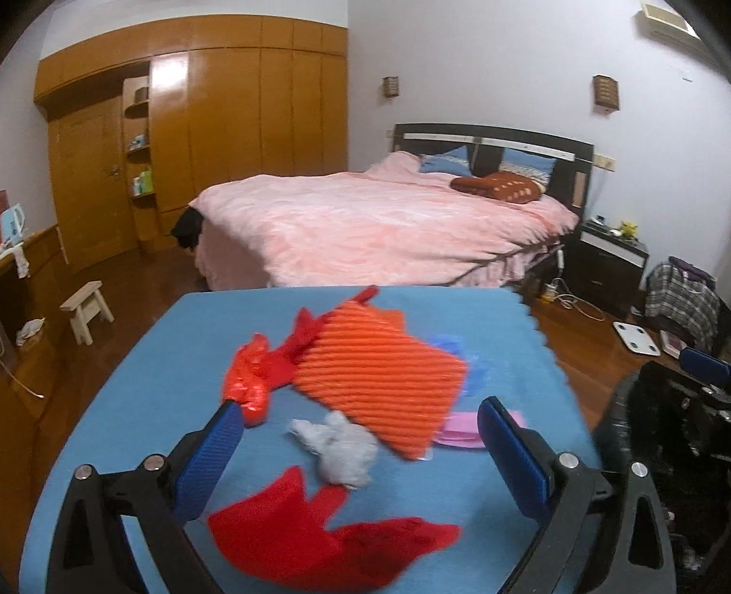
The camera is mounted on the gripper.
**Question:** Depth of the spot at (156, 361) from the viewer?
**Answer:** 30 cm.

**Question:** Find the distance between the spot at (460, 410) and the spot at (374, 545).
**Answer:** 16 cm.

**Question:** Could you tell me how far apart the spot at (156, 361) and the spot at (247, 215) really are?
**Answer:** 56 cm.

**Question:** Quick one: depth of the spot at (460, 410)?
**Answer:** 26 cm.

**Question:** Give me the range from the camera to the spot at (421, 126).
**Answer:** 243 cm.

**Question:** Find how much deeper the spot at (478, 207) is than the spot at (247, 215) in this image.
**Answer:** 34 cm.

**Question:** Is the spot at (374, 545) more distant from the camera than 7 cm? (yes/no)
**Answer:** Yes.

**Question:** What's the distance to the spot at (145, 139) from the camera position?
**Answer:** 193 cm.

